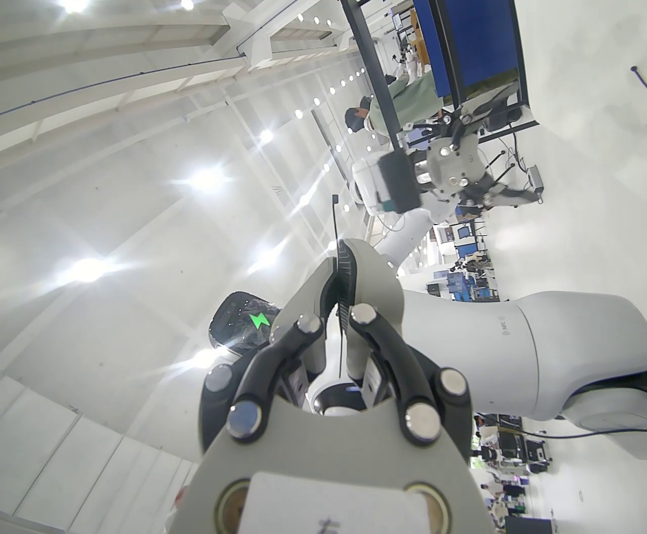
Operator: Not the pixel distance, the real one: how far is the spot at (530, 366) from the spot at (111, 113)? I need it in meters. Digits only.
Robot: 4.05
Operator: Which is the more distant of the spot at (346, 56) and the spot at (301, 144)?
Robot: spot at (346, 56)
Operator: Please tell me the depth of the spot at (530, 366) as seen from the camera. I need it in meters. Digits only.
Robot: 0.39
